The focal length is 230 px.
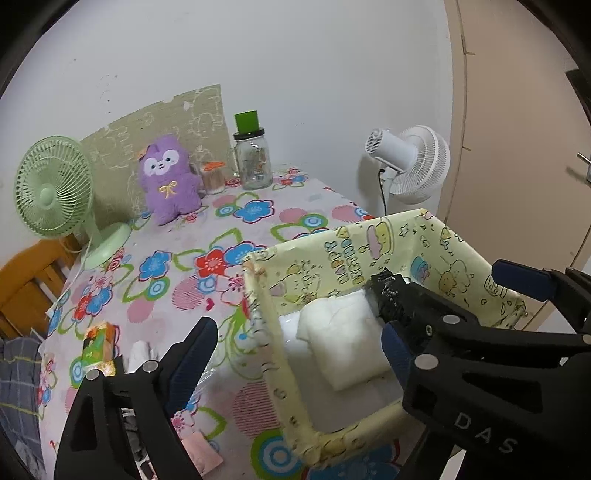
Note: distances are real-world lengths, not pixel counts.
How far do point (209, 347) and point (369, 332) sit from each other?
5.58 inches

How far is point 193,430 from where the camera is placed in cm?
15.3

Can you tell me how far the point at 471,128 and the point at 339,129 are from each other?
2.274 feet

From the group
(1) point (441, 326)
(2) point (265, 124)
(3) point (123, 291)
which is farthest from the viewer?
(2) point (265, 124)

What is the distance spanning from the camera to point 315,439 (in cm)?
8.1

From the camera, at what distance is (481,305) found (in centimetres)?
15.1

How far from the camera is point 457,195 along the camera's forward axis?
3.112 feet

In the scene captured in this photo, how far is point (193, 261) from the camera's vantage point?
1.106 ft

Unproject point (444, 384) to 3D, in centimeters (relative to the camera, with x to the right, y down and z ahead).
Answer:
(4.0, 3.4, 4.5)

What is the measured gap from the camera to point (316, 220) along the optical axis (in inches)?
15.23

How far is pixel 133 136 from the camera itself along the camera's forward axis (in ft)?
1.323

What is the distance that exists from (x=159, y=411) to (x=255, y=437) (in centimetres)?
15.0

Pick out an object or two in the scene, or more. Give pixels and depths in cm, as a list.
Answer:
- small pale roll (139, 356): 18.9 cm
- flowered tablecloth (222, 236): 38.1 cm

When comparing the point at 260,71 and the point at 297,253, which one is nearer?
the point at 297,253

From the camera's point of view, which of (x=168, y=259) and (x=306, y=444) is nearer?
(x=306, y=444)

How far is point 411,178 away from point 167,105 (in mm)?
727

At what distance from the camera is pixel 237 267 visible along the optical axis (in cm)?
31.9

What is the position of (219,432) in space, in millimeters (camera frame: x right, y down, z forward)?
(-71, 159, 153)
